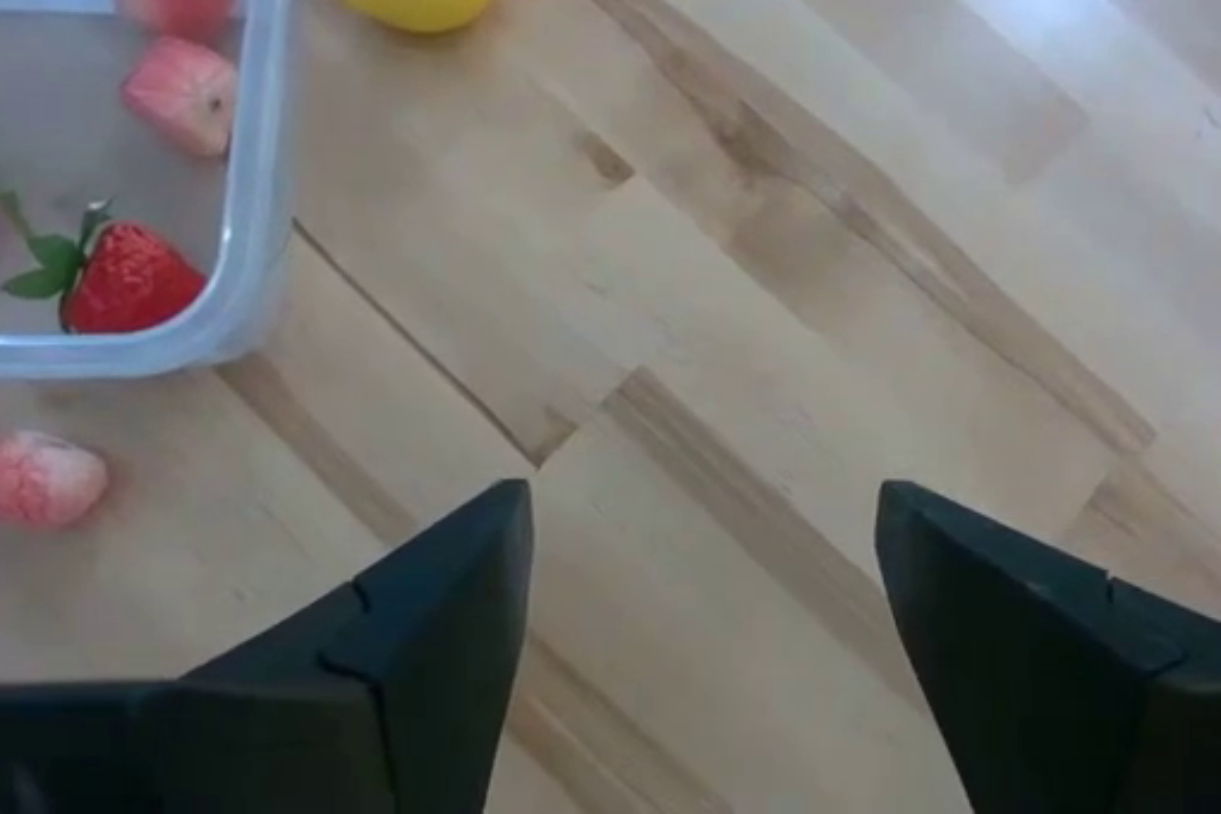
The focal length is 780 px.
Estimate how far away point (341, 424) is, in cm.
22.0
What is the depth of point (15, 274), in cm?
21.7
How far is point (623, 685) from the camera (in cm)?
21.4
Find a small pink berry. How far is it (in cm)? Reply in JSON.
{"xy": [41, 480], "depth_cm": 18.7}
